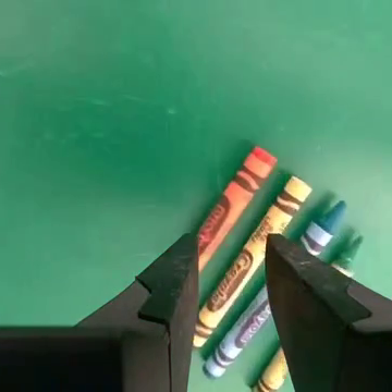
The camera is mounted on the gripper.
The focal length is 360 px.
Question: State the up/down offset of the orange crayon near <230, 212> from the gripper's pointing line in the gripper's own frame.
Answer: up: 0.2 in

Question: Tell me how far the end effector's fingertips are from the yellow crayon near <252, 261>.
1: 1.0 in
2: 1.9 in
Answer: 1

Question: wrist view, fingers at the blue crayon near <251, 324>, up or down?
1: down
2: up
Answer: 1

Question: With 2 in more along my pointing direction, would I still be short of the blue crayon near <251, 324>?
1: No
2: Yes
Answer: 1

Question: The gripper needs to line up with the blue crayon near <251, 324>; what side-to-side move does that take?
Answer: right: 0.3 in

